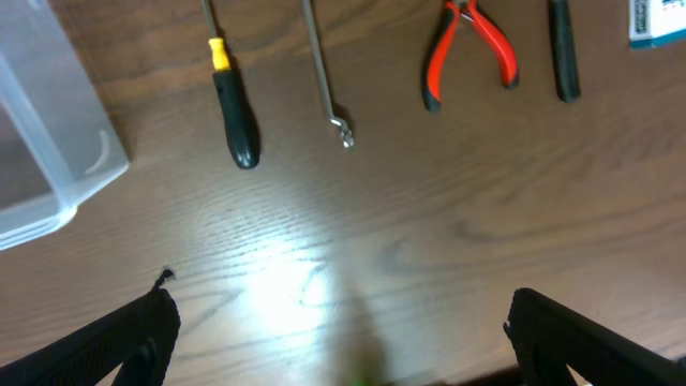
the small blue-and-white box at x=654, y=21 depth along approach from the fingertips = 237 mm
the metal wrench at x=321, y=65 lateral offset from jaws = left by 16 mm
finger alignment to the black-and-yellow screwdriver at x=234, y=102 = left by 80 mm, then up by 24 mm
